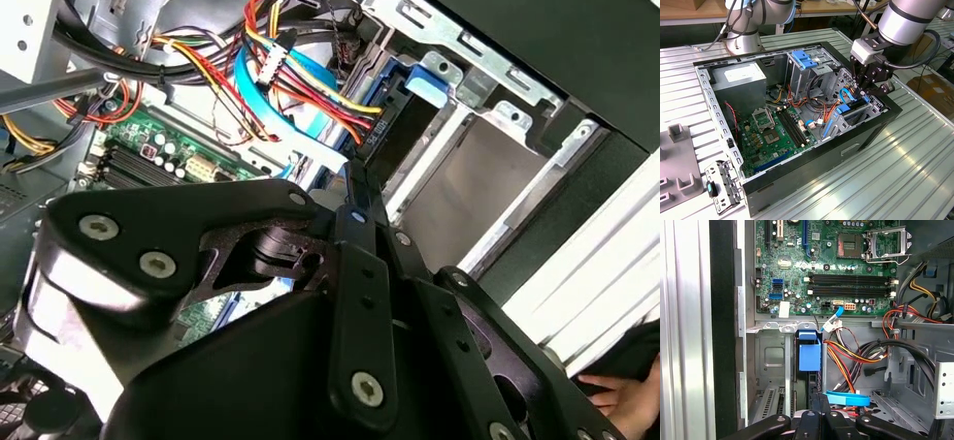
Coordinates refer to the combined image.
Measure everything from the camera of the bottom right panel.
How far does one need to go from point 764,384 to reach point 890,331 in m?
0.24

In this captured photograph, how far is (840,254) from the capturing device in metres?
0.31

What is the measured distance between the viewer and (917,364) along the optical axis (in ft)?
1.07

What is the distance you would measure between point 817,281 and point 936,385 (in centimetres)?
21.8

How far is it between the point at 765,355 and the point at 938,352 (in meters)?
0.26

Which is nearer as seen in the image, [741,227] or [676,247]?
[741,227]

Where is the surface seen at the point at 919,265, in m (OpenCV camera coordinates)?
(0.194, -0.115, 0.309)

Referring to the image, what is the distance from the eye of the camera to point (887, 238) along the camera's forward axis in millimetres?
312

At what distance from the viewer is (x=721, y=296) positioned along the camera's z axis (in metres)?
0.15

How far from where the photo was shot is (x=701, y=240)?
1.012ft

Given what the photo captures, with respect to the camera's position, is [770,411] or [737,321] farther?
[770,411]

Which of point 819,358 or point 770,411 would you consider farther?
point 770,411

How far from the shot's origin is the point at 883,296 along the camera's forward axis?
31.6 cm

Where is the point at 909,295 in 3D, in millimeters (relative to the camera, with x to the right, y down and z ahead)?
(190, -69, 334)

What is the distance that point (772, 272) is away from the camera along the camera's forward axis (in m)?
0.30

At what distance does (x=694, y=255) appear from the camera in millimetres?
310

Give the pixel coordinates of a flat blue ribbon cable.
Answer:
(846, 398)

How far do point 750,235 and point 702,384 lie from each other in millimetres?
272
